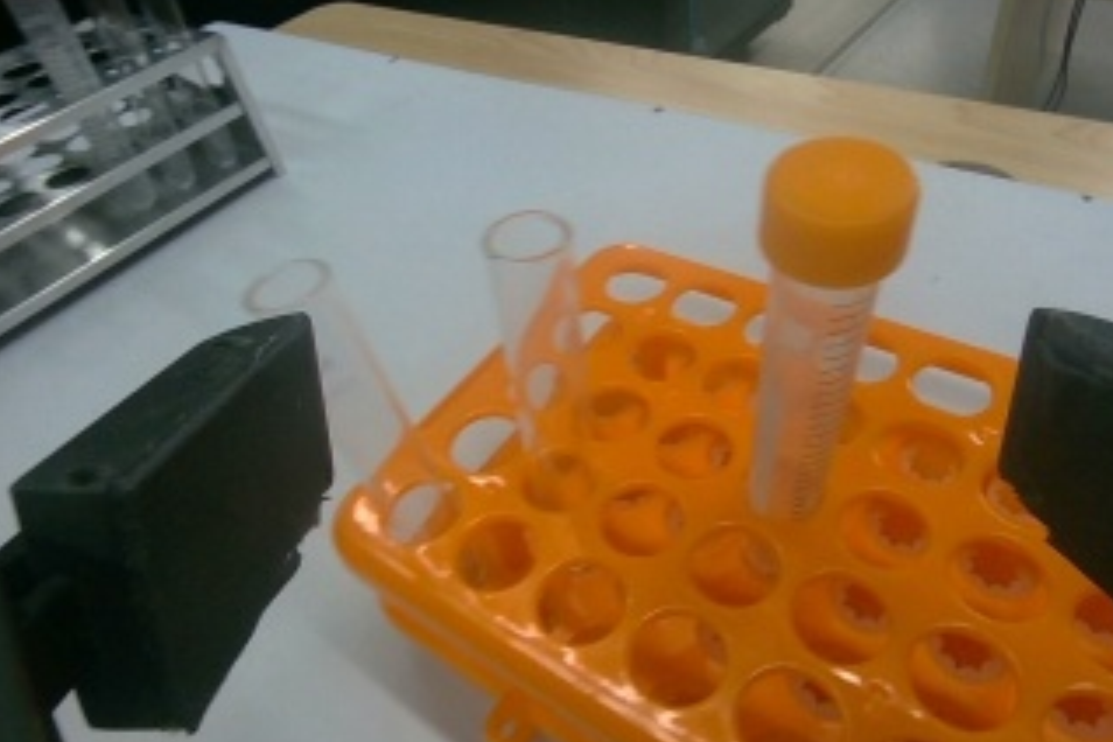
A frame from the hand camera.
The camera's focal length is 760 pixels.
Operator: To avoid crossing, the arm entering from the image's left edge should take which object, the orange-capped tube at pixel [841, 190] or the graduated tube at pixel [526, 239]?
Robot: the graduated tube
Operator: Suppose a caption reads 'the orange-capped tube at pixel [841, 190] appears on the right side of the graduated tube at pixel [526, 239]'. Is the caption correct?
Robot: yes
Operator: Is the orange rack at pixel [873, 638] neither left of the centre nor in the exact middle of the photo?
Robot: yes
